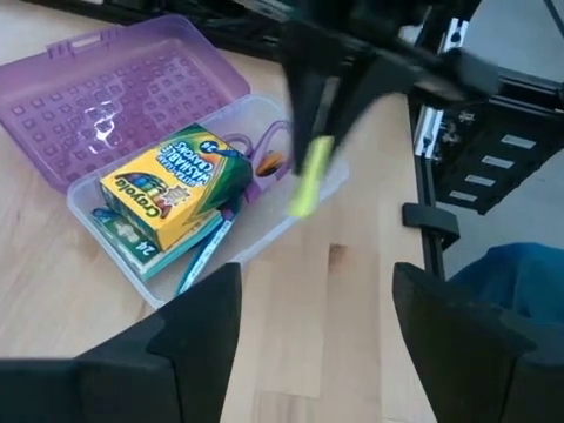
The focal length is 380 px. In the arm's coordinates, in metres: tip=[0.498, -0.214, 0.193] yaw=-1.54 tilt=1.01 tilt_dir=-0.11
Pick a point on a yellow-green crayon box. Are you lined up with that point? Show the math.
Yellow-green crayon box: at (174, 179)
Where the gripper would land if it went straight down: (240, 406)
Offset right in the image ≈ -0.067 m
Offset up in the image ≈ 0.151 m
Image right, in the arm's axes = (cos(yaw), sin(yaw)) = (cos(-1.54), sin(-1.54)) = (0.031, -1.000)
Image up, in the arm's axes = (-sin(yaw), cos(yaw)) = (1.000, 0.031)
Move = offset right * image right + offset up * image up = -0.067 * (0.031, -1.000) + 0.151 * (1.000, 0.031) = (0.149, 0.072) m
Target = tip + move = (0.498, -0.214) + (0.149, 0.072) = (0.647, -0.142) m
Distance to move = sqrt(0.149^2 + 0.072^2) = 0.165 m
Lined up (within 0.02 m)? 0.165 >= 0.02, so no
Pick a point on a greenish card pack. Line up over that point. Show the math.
Greenish card pack: at (129, 234)
Where the gripper would land if it went straight down: (240, 406)
Offset right in the image ≈ -0.093 m
Offset up in the image ≈ 0.108 m
Image right, in the arm's axes = (cos(yaw), sin(yaw)) = (cos(-1.54), sin(-1.54)) = (0.031, -1.000)
Image up, in the arm's axes = (-sin(yaw), cos(yaw)) = (1.000, 0.031)
Move = offset right * image right + offset up * image up = -0.093 * (0.031, -1.000) + 0.108 * (1.000, 0.031) = (0.105, 0.096) m
Target = tip + move = (0.498, -0.214) + (0.105, 0.096) = (0.603, -0.118) m
Distance to move = sqrt(0.105^2 + 0.096^2) = 0.142 m
Already lined up (within 0.02 m)? 0.142 >= 0.02, so no
